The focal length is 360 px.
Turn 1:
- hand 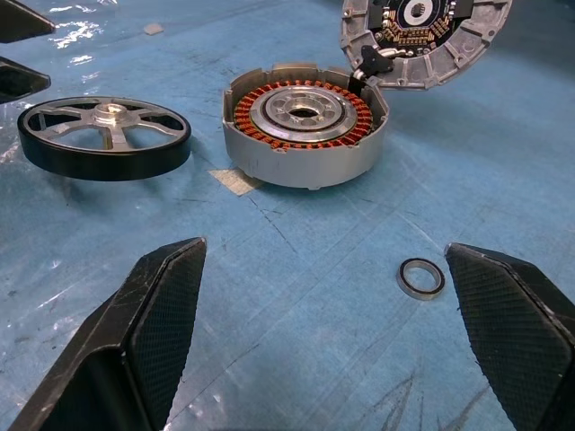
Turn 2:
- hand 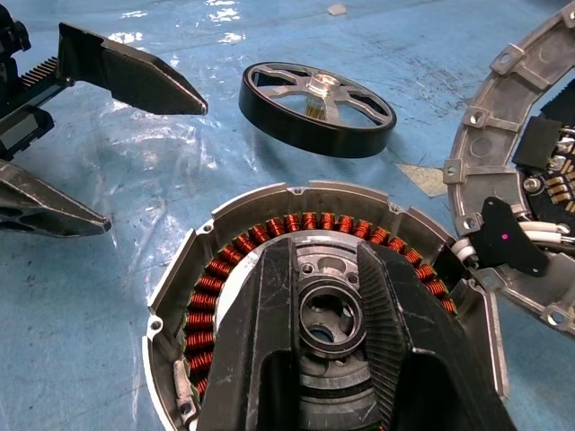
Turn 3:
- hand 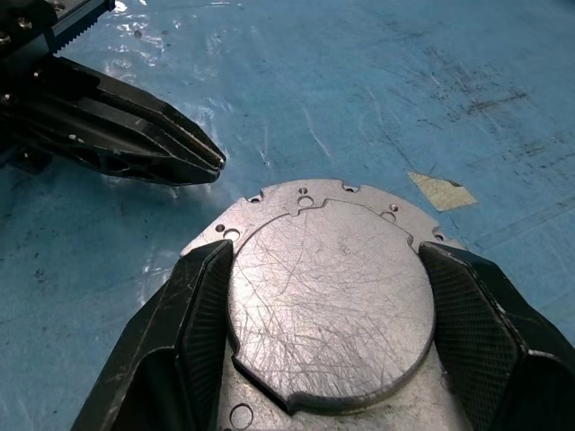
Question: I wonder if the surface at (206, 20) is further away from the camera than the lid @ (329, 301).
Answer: Yes

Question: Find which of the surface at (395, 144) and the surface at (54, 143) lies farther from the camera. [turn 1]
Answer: The surface at (395, 144)

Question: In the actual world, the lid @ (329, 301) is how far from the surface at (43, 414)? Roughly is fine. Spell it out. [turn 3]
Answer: Ten centimetres

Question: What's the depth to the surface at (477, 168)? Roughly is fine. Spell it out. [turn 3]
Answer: Nineteen centimetres

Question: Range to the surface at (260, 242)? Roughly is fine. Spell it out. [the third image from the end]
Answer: Seventeen centimetres

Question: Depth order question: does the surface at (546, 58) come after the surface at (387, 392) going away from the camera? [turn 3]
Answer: Yes

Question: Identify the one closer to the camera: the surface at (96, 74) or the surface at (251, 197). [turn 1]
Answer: The surface at (251, 197)

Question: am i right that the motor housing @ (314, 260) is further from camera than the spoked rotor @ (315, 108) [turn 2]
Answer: No

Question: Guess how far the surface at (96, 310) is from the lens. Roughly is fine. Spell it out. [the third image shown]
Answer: Thirteen centimetres

